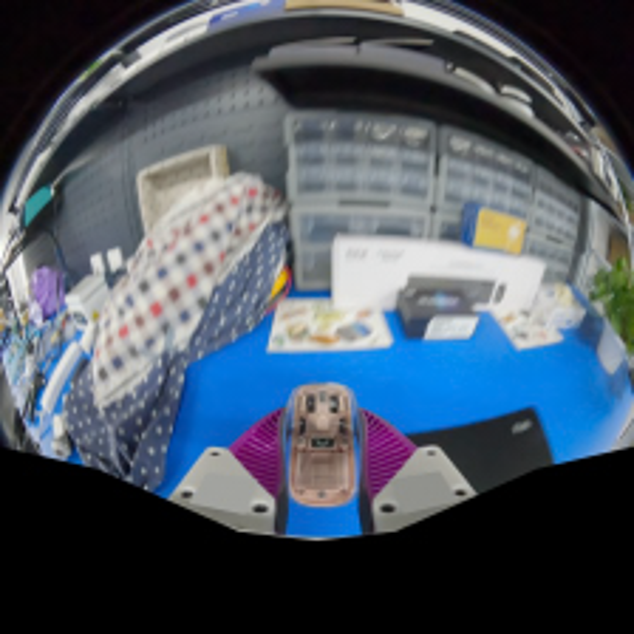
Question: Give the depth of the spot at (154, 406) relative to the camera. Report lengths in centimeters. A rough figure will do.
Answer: Around 28 cm

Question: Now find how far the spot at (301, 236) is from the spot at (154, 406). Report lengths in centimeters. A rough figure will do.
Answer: Around 41 cm

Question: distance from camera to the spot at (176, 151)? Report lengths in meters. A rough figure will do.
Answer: Around 0.49 m

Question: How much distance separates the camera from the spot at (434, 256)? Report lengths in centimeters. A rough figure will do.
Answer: Around 42 cm

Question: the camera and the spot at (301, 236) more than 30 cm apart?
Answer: Yes

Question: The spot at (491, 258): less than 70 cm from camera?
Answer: Yes

